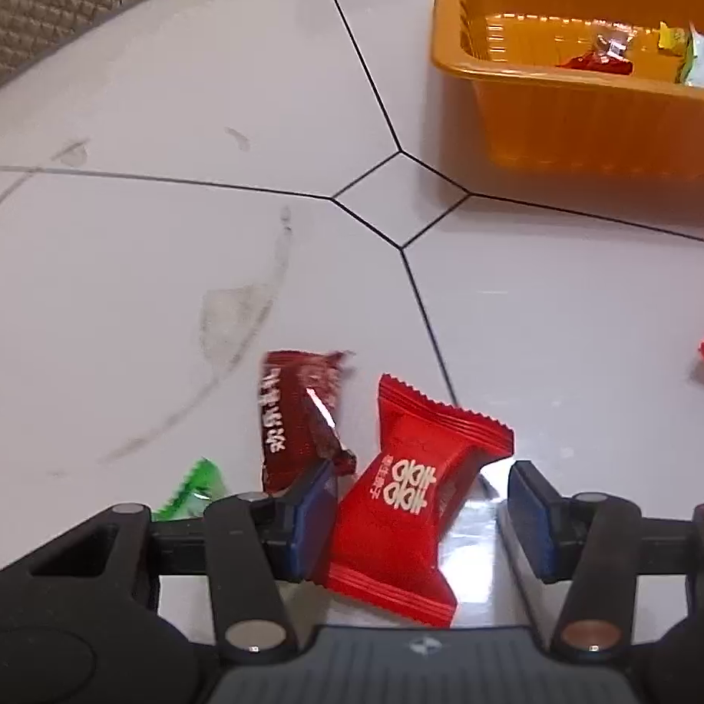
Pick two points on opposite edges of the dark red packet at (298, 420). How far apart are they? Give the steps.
Real size: about 2.5 cm
Endpoints: (259, 422), (335, 419)
Size in the image = sqrt((335 - 259)^2 + (422 - 419)^2) = 76 px
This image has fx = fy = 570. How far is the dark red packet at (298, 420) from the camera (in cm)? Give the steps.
Distance = focal length * real size / size in the image = 570 * 2.5 / 76 = 18.8 cm
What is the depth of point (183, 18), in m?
0.368
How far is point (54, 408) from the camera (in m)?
0.197
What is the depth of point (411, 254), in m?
0.233
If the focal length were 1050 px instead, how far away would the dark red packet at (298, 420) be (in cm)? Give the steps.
Distance = focal length * real size / size in the image = 1050 * 2.5 / 76 = 34.5 cm
